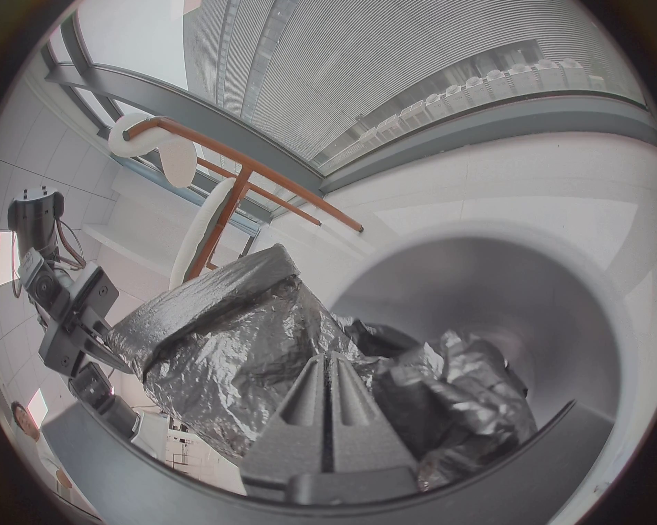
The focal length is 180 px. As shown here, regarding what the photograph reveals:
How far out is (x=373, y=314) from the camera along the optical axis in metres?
0.169

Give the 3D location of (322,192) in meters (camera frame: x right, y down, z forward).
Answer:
(-0.033, -0.379, 0.940)

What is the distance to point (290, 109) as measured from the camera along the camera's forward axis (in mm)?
557

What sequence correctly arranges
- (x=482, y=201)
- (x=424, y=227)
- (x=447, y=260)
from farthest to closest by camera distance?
(x=424, y=227) → (x=482, y=201) → (x=447, y=260)

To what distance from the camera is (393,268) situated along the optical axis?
136 millimetres

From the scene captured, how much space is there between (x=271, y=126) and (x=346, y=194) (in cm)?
48.1

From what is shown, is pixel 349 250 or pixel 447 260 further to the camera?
pixel 349 250

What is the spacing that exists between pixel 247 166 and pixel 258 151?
48.8cm

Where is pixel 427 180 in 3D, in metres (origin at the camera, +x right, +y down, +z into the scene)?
(0.263, -0.218, 0.416)

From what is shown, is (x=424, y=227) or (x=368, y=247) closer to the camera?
(x=424, y=227)

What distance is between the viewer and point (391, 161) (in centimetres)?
54.1

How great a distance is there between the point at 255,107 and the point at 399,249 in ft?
2.885

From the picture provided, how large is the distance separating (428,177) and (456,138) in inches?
5.13

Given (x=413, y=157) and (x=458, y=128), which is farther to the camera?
(x=413, y=157)

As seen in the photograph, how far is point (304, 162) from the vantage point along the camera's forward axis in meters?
0.855

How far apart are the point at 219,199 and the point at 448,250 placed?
46.8 centimetres

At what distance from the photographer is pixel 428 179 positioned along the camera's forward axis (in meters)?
0.415

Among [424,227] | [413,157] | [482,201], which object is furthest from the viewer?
[413,157]

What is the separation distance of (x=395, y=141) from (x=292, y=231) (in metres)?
0.844

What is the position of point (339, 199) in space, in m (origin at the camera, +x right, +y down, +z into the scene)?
(0.051, -0.287, 0.794)

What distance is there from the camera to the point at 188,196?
6.333 ft

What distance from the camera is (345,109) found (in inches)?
19.32

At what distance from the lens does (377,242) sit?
481 mm
